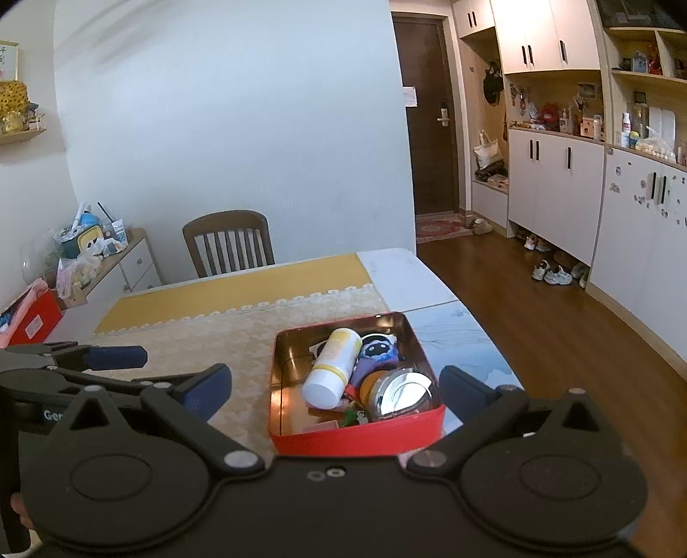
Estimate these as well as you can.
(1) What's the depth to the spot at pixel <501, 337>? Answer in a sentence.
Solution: The distance between the lens and the spot at pixel <501, 337> is 148.0 centimeters.
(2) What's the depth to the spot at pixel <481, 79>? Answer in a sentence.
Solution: The distance between the lens and the spot at pixel <481, 79> is 231.6 centimeters.
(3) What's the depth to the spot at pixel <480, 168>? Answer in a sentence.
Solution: The distance between the lens and the spot at pixel <480, 168> is 270.3 centimeters.
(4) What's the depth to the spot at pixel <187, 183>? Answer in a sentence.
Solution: The distance between the lens and the spot at pixel <187, 183> is 123.3 centimeters.
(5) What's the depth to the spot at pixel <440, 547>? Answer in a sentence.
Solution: The distance between the lens and the spot at pixel <440, 547> is 3.5 centimeters.
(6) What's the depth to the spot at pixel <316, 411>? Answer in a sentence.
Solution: The distance between the lens and the spot at pixel <316, 411> is 37.8 centimeters.
